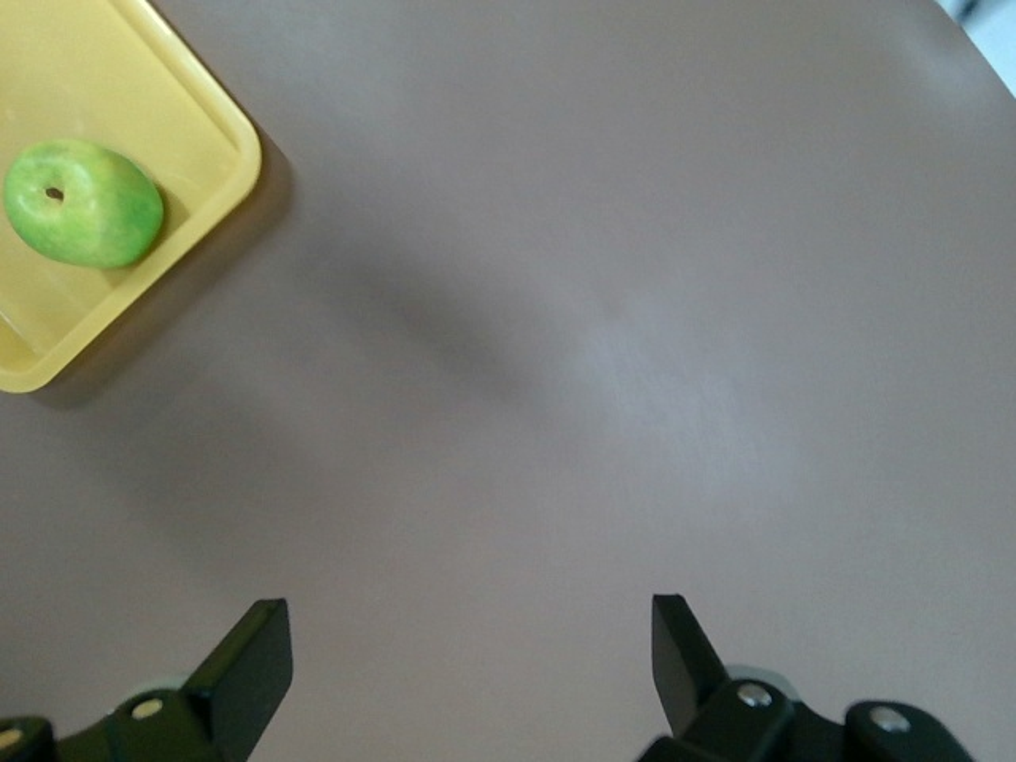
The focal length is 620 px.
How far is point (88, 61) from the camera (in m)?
0.424
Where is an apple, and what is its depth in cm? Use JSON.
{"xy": [83, 203], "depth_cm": 36.3}
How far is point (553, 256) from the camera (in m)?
0.425
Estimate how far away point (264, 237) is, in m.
0.436
